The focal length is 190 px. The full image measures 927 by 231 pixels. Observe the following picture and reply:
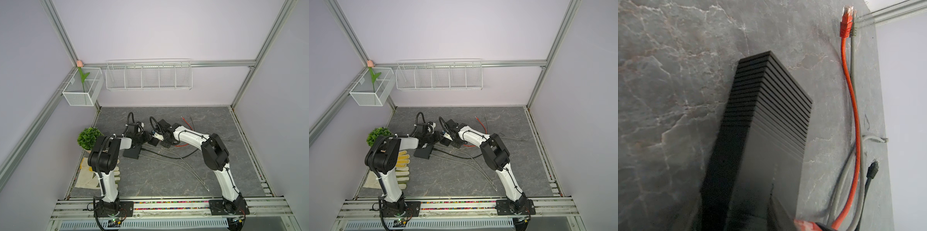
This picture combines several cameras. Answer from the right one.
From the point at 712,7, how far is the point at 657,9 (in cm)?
4.0

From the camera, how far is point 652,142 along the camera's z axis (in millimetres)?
84

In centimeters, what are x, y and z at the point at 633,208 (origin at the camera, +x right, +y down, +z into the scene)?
(-6.2, 3.9, 7.7)

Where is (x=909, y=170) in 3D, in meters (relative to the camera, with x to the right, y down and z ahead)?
(0.375, 0.144, 0.659)

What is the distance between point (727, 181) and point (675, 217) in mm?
33

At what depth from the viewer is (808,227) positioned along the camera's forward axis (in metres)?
0.151

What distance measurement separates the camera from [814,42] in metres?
0.254

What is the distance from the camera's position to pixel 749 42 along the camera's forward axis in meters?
0.148

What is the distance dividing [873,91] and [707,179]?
21.11 inches

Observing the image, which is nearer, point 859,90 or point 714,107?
point 714,107

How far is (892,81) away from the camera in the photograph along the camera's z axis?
0.674 m

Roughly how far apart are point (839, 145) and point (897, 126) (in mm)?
447

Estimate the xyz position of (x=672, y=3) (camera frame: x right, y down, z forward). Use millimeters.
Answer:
(-55, -59, 94)

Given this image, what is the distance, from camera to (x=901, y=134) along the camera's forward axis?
66.4cm

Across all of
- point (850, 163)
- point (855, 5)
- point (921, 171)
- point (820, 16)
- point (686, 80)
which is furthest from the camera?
point (921, 171)

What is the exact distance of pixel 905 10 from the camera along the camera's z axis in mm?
659

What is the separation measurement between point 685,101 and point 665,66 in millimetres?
21

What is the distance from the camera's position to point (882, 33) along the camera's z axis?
0.690 metres

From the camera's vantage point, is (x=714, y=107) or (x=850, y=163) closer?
(x=714, y=107)

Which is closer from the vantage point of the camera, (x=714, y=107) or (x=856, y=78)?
(x=714, y=107)

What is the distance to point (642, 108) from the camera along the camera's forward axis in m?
0.080

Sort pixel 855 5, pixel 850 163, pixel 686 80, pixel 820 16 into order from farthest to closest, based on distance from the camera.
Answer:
pixel 855 5
pixel 850 163
pixel 820 16
pixel 686 80

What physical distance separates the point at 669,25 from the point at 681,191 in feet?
0.278
